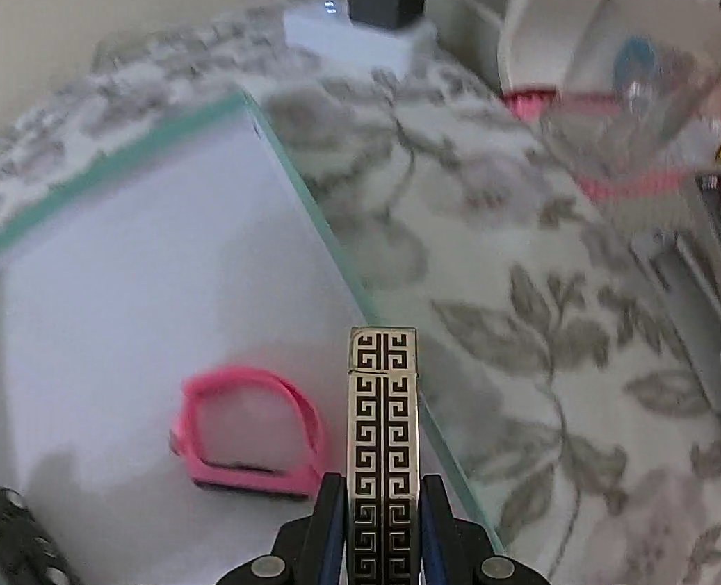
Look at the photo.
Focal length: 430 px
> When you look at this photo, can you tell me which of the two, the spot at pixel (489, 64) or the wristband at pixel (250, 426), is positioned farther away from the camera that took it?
The farther one is the spot at pixel (489, 64).
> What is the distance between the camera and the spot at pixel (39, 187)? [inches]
The camera is 10.0 inches from the spot at pixel (39, 187).
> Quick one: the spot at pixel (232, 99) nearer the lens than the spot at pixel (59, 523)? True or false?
False
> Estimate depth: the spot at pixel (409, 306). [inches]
Roughly 7.4 inches from the viewpoint.
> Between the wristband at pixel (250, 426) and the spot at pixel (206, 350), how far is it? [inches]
Around 1.6 inches.
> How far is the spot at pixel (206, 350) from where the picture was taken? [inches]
7.1 inches from the camera.
